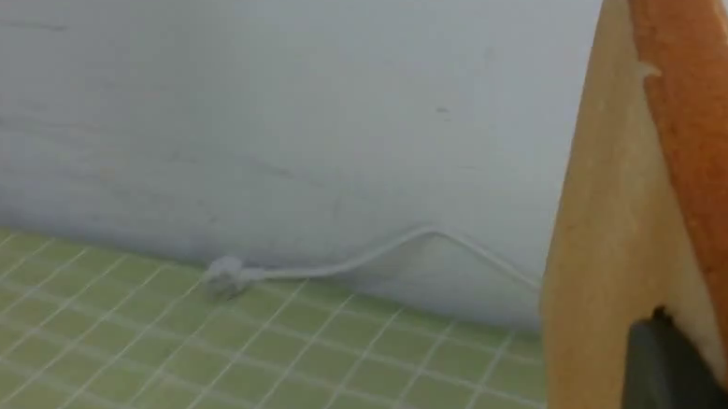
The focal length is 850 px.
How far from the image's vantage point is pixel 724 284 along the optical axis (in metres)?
0.100

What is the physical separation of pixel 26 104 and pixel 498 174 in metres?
0.468

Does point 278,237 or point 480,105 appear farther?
point 278,237

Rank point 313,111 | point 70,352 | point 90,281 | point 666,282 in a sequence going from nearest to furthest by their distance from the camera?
point 666,282 < point 313,111 < point 70,352 < point 90,281

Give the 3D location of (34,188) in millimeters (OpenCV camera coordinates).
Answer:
(-334, -17, 873)

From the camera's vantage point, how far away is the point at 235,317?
738 millimetres

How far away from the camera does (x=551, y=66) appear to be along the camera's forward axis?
52.2 centimetres

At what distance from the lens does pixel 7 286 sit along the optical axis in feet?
2.779

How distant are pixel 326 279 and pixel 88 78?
10.67 inches

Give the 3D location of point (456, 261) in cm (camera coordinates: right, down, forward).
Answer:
(7.1, 4.4, 65.2)

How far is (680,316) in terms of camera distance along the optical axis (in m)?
0.108

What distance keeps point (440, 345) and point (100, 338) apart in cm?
29.9

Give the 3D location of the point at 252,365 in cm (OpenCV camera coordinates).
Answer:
(-8.8, 12.8, 68.0)

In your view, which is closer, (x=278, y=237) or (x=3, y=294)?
(x=278, y=237)

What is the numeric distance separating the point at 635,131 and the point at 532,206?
0.454 m

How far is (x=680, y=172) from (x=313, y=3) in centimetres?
49.3

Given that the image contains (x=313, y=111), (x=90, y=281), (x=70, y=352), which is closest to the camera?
(x=313, y=111)

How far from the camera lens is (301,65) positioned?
24.53 inches

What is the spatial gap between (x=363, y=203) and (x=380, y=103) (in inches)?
3.77

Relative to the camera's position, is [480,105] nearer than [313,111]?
Yes

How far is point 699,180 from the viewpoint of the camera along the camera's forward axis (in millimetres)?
117

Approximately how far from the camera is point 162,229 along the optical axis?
0.814 m

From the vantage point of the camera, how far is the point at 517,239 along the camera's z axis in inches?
24.05
